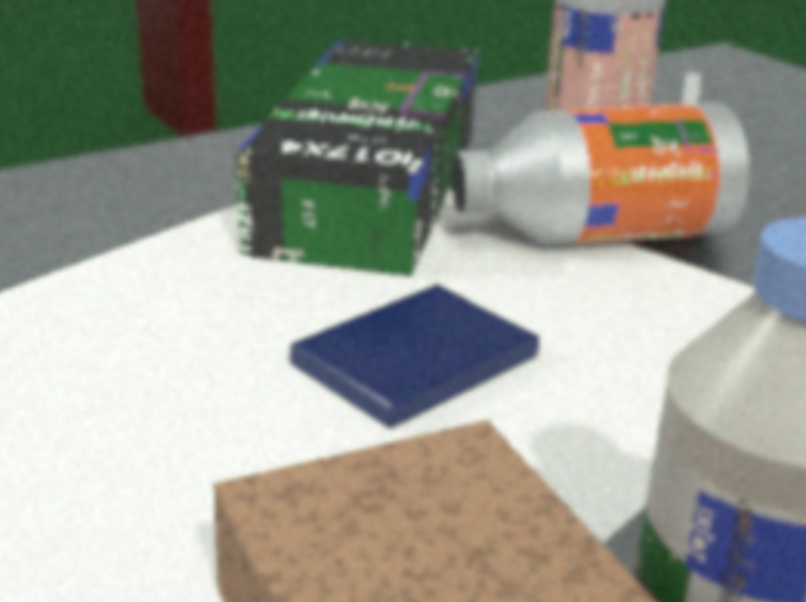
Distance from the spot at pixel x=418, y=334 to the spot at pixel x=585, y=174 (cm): 12.6
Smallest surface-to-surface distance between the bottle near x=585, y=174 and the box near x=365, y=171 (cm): 0.7
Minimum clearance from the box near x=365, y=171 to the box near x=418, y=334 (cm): 2.7
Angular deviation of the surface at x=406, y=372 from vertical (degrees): 90
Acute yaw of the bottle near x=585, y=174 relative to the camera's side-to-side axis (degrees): 12
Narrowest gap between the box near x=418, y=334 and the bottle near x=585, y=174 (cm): 5.5
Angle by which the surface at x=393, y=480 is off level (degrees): 0
